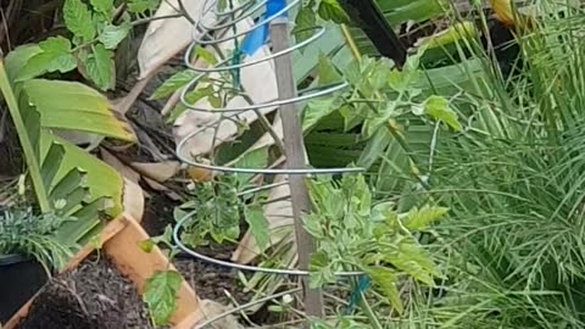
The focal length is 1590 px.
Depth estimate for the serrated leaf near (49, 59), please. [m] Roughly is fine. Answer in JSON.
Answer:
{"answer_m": 2.26}
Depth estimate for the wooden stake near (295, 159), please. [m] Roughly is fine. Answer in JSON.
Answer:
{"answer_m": 2.21}
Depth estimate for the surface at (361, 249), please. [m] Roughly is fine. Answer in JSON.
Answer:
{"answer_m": 2.09}
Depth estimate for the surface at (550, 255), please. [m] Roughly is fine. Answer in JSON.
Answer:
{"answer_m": 2.50}
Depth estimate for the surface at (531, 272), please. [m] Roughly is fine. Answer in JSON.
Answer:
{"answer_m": 2.47}
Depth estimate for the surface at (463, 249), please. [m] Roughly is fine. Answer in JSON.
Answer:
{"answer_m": 2.58}
